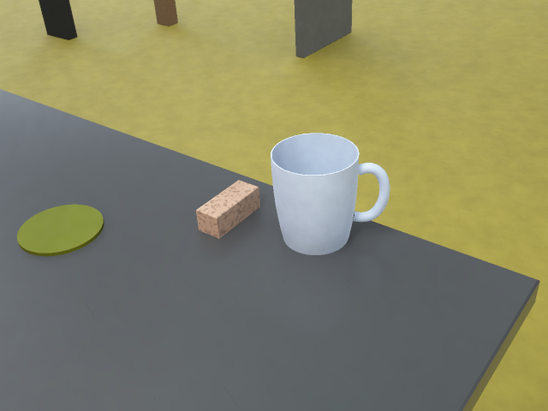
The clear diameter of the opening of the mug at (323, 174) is 8.0 centimeters.
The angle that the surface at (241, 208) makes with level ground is 90 degrees.
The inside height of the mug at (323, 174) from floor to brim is 9.0 centimeters.
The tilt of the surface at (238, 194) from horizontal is 1 degree.
